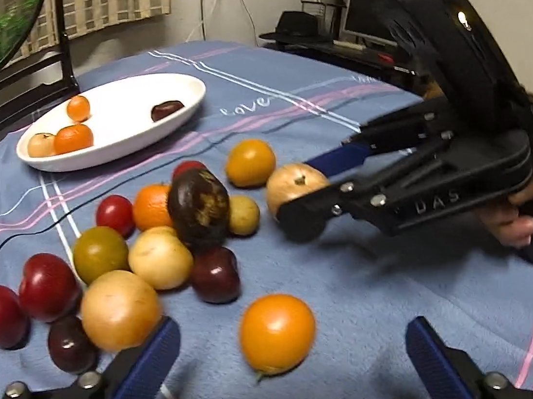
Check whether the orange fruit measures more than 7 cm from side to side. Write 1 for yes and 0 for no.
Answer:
0
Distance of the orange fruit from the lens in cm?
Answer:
12.4 cm.
